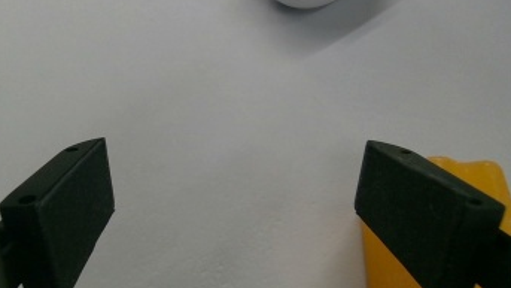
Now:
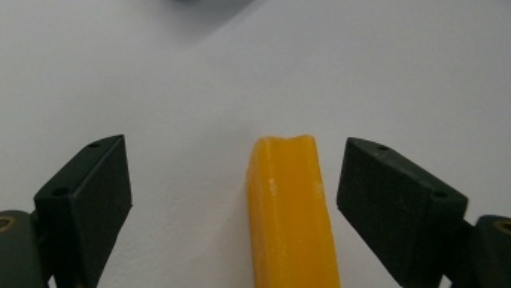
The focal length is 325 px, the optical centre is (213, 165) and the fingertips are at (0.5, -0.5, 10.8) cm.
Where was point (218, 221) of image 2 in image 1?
[326, 253]
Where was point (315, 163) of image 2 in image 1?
[504, 190]
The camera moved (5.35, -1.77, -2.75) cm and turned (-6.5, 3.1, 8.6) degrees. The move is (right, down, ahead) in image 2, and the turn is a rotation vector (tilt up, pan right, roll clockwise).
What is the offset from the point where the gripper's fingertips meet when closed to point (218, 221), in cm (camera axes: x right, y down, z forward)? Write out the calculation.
In image 1: (326, 253)
Lens distortion: small
Without the rotation = (326, 253) rotated by (6.5, -3.1, -8.6) degrees = (313, 198)
Shift in x = 313 - 218 = 95 px
Pixels from centre = 313 - 213 = 100 px
Depth = (focal length * move right - pixels from centre * move ahead) / shift = (325 * 5.35 - 100 * (-2.75)) / 95 = (1738.75 - (-275)) / 95 = 2013.75 / 95 = 21.2 cm
Right of the camera = (x - centre x) * depth / focal length = (218 - 213) * 21.2 / 325 = 0.3 cm
Down from the camera = (y - centre y) * depth / focal length = (221 - 165) * 21.2 / 325 = 3.7 cm
From the fingertips = (right, down, depth) - fingertips = (0.3, 3.7, 21.2) - (0.5, -0.5, 10.8) = (-0.2, 4.2, 10.4) cm
Between the fingers? no
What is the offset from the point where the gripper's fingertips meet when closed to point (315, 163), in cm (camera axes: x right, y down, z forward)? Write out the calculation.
In image 1: (504, 190)
Lens distortion: small
Without the rotation = (504, 190) rotated by (6.5, -3.1, -8.6) degrees = (473, 112)
Shift in x = 473 - 315 = 158 px
Pixels from centre = 473 - 213 = 260 px
Depth = (focal length * move right - pixels from centre * move ahead) / shift = (325 * 5.35 - 260 * (-2.75)) / 158 = (1738.75 - (-715)) / 158 = 2453.75 / 158 = 15.5 cm
Right of the camera = (x - centre x) * depth / focal length = (315 - 213) * 15.5 / 325 = 4.9 cm
Down from the camera = (y - centre y) * depth / focal length = (163 - 165) * 15.5 / 325 = -0.1 cm
From the fingertips = (right, down, depth) - fingertips = (4.9, -0.1, 15.5) - (0.5, -0.5, 10.8) = (4.4, 0.4, 4.7) cm
Between the fingers? no
